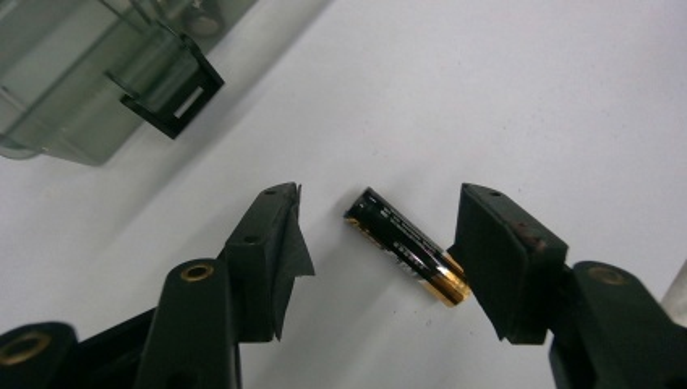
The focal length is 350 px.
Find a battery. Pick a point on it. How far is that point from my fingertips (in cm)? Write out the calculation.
Where the fingertips would meet: pixel (374, 218), depth ≈ 11.4 cm
Battery: pixel (373, 216), depth ≈ 11.7 cm
Ahead = object depth - fingertip depth = 11.7 - 11.4 = 0.3 cm
Right of the fingertips ≈ 0.0 cm
Down from the fingertips ≈ 0.0 cm
Total distance = √(ahead² + right² + down²) = √(0.3² + 0.0² + 0.0²) = 0.3 cm
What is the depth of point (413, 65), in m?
0.14
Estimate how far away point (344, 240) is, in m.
0.13
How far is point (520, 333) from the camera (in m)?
0.07
